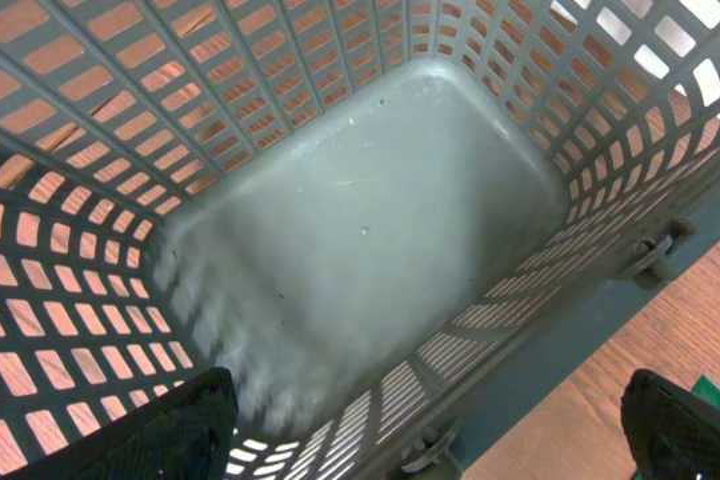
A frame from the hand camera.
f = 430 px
Input: The grey basket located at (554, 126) on the left side of the tool?
Output: no
Input: How far ahead of the fingertips is the grey basket, measured along the gripper's pointing direction? Reply in plain English.
Output: The grey basket is 321 millimetres ahead.
